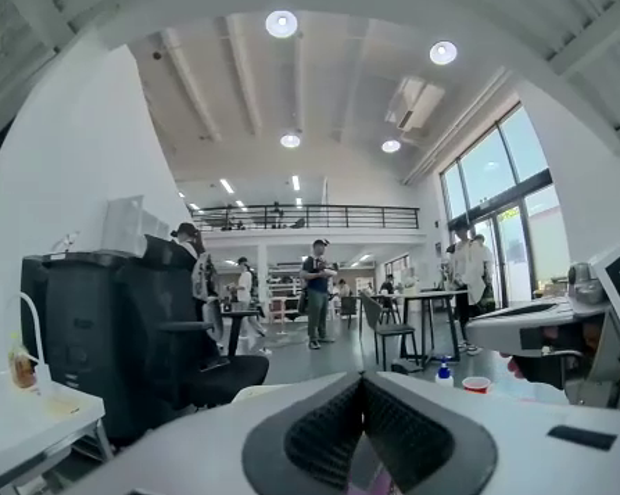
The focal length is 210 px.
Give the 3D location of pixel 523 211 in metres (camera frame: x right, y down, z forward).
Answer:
(4.073, -0.828, 2.776)

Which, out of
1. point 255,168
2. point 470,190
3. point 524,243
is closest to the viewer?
point 524,243

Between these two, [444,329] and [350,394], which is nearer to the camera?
[350,394]

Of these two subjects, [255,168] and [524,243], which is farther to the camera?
[255,168]

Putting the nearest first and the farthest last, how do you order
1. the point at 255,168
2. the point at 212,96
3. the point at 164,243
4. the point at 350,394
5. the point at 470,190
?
1. the point at 350,394
2. the point at 164,243
3. the point at 470,190
4. the point at 212,96
5. the point at 255,168

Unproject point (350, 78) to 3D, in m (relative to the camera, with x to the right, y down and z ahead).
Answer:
(0.802, -4.245, 4.451)

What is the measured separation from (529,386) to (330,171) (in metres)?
6.843

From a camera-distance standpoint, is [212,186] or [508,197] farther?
[212,186]

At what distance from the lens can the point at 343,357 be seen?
235.6cm

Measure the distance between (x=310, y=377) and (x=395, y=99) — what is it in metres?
5.666

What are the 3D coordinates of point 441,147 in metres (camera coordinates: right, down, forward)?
(3.387, -2.792, 4.657)

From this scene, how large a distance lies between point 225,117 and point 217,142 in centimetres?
95.5

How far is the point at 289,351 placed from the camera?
2860 millimetres

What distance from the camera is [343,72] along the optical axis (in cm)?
434.0

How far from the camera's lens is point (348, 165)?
6.572 meters

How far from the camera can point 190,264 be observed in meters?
1.341

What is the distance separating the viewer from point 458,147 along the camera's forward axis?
4.257 meters

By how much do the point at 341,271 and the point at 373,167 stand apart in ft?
11.936

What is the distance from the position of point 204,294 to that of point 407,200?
6.620 metres

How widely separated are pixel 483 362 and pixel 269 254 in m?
5.911

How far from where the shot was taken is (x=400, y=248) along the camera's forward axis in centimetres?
645.7

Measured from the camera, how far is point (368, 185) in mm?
6519

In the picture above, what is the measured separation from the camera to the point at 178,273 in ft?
4.024
